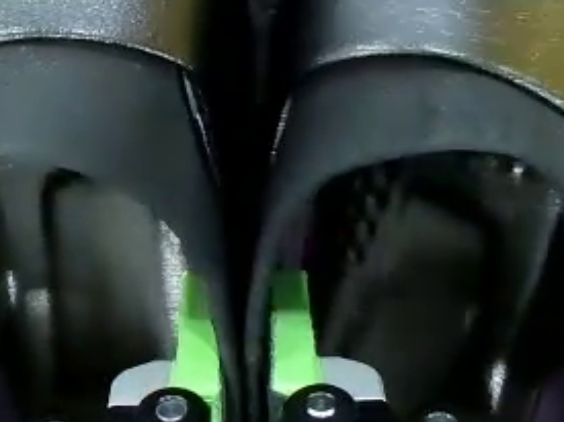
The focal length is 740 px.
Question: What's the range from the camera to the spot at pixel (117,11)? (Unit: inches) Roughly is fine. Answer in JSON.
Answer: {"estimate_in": 4}

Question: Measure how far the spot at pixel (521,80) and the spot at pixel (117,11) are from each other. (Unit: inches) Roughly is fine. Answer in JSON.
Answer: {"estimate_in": 2}

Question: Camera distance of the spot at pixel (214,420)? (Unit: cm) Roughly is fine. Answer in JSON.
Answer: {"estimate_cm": 12}

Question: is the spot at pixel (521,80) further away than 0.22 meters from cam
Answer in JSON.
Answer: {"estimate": false}

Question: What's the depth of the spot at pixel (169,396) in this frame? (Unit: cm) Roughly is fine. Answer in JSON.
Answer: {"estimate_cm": 11}

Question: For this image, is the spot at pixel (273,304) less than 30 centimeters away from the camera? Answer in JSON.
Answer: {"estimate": true}

